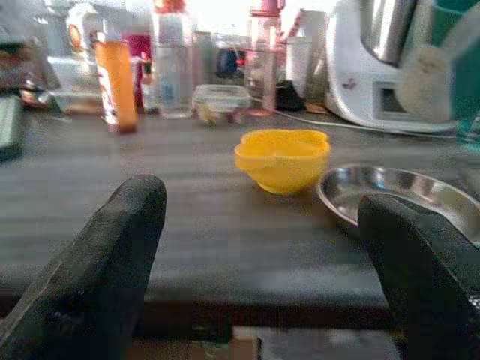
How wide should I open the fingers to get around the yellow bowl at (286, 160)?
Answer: 3.9 inches.
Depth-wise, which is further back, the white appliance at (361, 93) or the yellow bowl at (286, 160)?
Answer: The white appliance.
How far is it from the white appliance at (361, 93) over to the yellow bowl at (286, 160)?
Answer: 15.2 inches.
